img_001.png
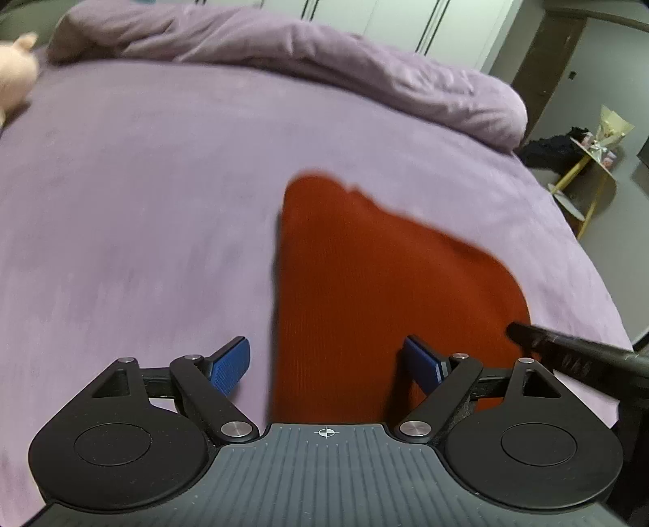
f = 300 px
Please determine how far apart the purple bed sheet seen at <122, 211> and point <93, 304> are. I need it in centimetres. About 10.8 centimetres
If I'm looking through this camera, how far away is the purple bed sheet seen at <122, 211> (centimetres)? About 24.3 centimetres
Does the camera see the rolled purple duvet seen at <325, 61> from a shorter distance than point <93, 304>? No
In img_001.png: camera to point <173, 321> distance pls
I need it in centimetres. About 19.1 centimetres
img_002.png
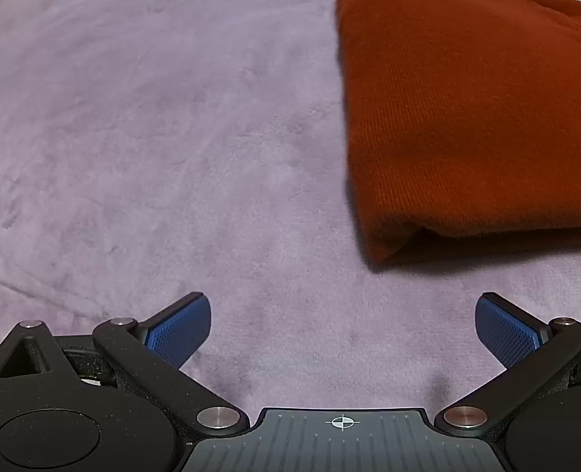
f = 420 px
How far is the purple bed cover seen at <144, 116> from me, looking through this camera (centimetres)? About 31.3 centimetres
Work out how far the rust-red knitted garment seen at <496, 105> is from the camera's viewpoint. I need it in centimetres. About 19.7 centimetres
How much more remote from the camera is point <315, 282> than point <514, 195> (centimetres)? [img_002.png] About 4.1 centimetres
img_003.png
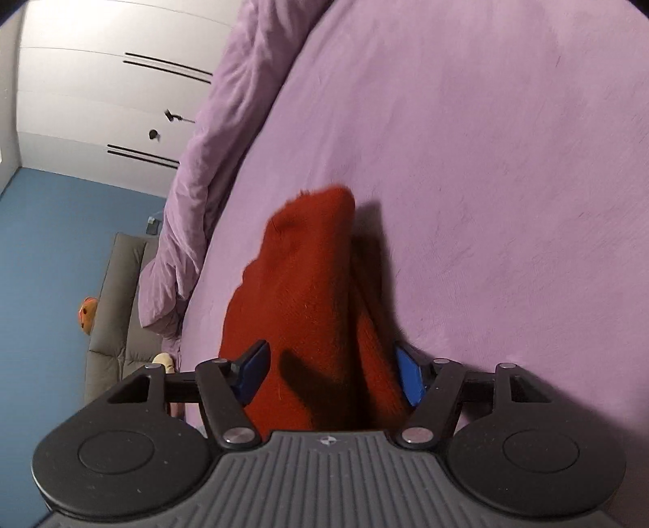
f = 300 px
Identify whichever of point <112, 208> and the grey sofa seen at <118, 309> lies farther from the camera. Point <112, 208>
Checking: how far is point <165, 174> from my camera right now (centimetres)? About 218.8 centimetres
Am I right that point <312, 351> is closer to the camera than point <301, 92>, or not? Yes
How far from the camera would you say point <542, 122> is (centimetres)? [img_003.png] About 8.9 centimetres
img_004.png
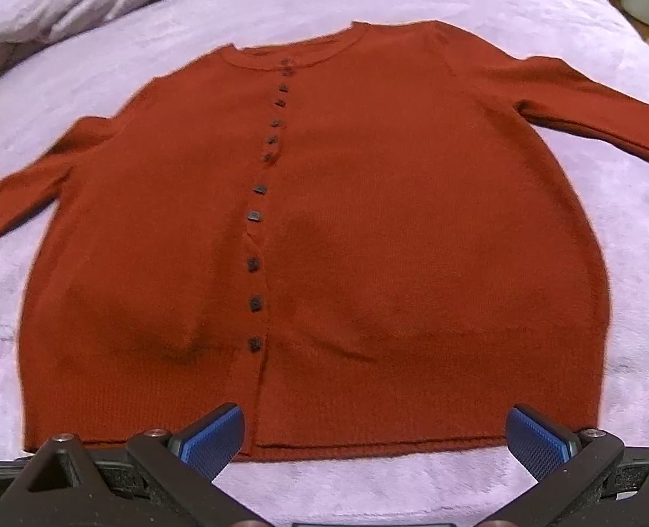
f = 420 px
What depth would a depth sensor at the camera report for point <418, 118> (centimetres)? About 37.2 centimetres
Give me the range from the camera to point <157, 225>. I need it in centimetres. About 34.2 centimetres
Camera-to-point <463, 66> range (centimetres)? About 41.8 centimetres
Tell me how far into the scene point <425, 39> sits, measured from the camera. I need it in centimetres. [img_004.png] About 45.9 centimetres
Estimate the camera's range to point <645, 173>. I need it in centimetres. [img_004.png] About 29.6 centimetres
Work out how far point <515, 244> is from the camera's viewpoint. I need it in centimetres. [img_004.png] About 27.0 centimetres
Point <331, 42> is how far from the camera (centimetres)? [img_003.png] About 32.8 centimetres
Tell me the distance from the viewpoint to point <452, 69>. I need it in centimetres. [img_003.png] About 13.4 centimetres
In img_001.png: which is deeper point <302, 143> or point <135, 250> Point <302, 143>
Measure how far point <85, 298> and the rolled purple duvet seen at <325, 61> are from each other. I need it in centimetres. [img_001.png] About 76.6 centimetres
